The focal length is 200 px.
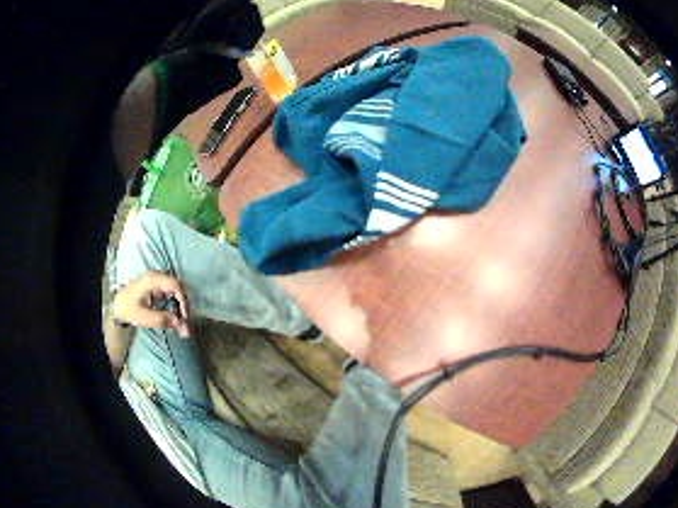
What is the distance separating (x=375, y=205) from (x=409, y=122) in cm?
8.1

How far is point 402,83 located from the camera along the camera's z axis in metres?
0.15

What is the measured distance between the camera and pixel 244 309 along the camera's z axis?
16.13 inches

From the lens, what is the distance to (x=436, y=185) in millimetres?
147

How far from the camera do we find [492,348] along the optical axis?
14.2cm

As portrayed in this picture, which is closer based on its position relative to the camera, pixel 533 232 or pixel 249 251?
pixel 533 232

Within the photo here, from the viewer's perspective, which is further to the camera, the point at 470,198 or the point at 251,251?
the point at 251,251

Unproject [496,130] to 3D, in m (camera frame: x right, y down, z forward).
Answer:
(0.140, -0.122, 0.120)

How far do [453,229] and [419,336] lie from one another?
110mm

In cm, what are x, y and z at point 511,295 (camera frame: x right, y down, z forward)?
(16.6, 4.3, 14.0)

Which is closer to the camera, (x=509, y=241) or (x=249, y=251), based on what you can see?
(x=509, y=241)

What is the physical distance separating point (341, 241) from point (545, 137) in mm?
318

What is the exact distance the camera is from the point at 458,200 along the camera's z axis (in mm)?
153

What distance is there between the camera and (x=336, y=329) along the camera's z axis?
0.663 feet

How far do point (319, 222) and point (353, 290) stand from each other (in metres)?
0.07

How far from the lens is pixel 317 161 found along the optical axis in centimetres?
20.5

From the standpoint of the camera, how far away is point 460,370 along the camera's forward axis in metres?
0.15

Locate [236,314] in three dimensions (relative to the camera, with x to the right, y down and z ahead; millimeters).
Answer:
(-232, 129, 398)

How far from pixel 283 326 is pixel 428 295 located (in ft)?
1.45

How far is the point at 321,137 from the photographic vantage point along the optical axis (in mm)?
193

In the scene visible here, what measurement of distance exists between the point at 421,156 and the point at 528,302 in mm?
182
